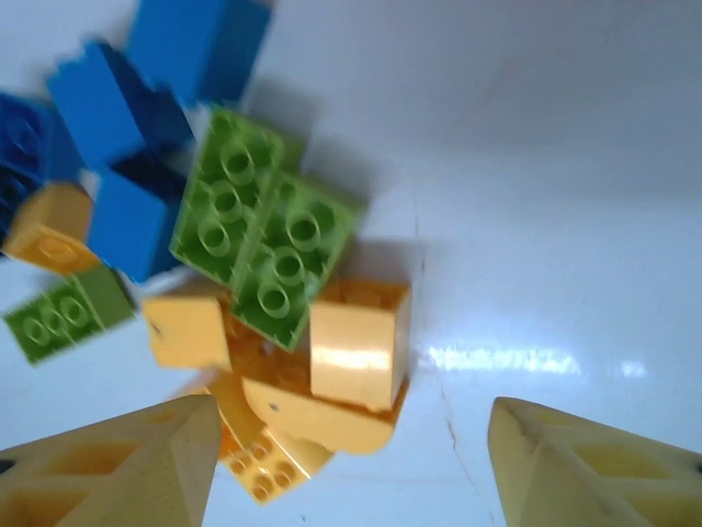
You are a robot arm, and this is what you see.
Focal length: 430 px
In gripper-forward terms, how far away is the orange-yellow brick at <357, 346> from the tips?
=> 55 millimeters
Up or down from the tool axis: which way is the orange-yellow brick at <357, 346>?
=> down
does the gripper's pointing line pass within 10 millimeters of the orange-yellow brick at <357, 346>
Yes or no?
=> no
